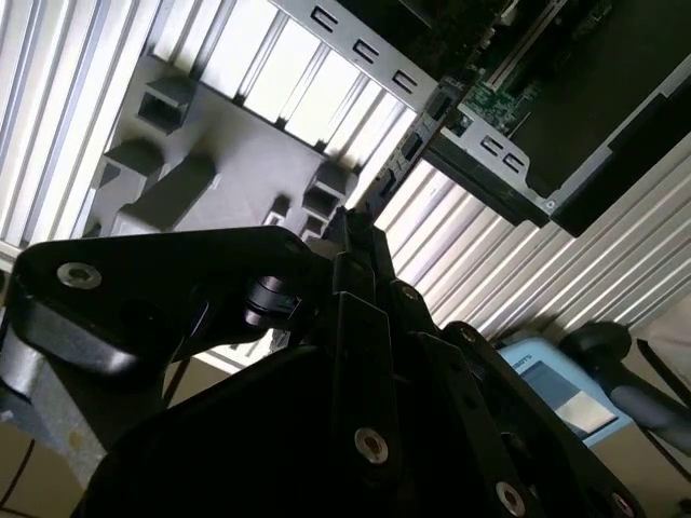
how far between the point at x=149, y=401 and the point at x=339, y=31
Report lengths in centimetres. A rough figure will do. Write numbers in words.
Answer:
seventeen centimetres
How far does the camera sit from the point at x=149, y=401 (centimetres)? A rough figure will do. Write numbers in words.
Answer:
seven centimetres
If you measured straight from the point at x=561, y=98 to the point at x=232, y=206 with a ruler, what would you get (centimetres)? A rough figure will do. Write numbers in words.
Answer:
twenty-eight centimetres
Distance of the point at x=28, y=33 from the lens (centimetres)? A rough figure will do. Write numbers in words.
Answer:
thirty-three centimetres
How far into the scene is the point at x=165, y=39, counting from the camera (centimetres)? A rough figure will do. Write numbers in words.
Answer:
thirty-three centimetres
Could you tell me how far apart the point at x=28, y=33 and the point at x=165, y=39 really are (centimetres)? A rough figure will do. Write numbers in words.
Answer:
eleven centimetres
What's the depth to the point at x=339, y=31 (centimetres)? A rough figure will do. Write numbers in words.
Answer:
eighteen centimetres
